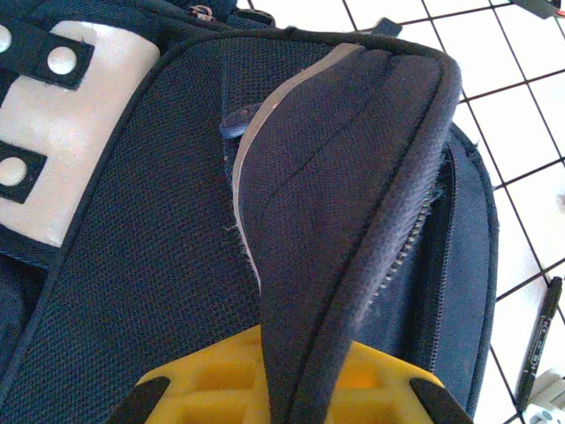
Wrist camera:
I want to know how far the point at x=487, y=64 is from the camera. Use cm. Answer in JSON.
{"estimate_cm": 39.7}
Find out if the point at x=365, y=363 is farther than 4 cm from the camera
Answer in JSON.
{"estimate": true}
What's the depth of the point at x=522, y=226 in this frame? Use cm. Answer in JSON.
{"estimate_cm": 36.7}
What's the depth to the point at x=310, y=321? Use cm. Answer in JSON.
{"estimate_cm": 6.4}
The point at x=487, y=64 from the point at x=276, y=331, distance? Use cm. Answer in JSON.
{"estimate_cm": 44.8}
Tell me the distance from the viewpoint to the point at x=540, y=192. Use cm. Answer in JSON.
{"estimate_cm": 38.3}
